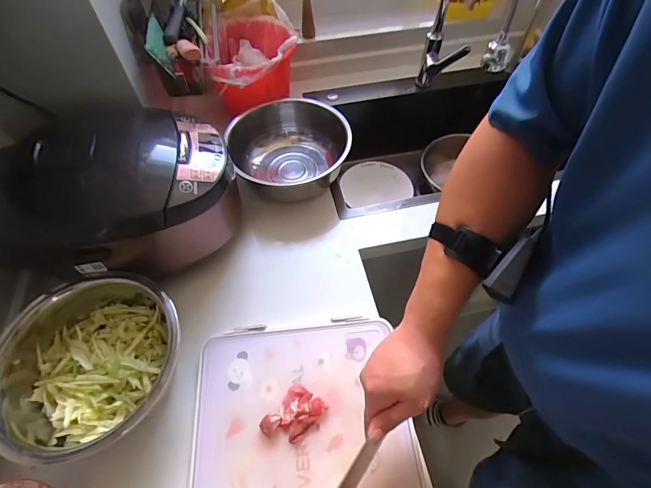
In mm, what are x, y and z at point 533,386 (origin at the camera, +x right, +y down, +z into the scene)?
(219, 151, 372)

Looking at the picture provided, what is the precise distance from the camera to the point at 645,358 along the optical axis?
245 mm

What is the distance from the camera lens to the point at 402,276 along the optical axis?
1029 mm

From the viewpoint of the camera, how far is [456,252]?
1.248 ft

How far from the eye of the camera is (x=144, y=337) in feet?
1.841

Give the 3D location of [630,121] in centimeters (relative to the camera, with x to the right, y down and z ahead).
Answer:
(20.8, -8.4, 24.0)

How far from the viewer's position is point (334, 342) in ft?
1.902

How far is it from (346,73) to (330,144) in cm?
44.8

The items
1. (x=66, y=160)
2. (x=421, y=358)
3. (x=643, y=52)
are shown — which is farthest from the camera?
(x=66, y=160)

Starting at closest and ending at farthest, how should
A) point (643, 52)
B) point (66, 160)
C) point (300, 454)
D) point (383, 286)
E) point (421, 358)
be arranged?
1. point (643, 52)
2. point (421, 358)
3. point (300, 454)
4. point (66, 160)
5. point (383, 286)

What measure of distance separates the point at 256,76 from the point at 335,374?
0.626 m

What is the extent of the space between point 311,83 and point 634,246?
3.200ft

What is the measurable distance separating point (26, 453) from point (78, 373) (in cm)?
10.8

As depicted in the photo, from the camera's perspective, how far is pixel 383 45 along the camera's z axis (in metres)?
1.048

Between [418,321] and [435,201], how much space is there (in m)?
0.418

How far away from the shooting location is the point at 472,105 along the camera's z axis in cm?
108.0

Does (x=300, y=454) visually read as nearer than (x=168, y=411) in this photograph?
Yes

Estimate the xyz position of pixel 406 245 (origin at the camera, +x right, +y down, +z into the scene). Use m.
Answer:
(0.166, 0.003, 0.724)

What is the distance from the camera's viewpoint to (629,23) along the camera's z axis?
9.21 inches

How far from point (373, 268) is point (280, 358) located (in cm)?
48.9

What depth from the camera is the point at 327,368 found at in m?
0.549

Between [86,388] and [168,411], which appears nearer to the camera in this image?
[86,388]

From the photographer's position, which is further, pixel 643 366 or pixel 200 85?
pixel 200 85
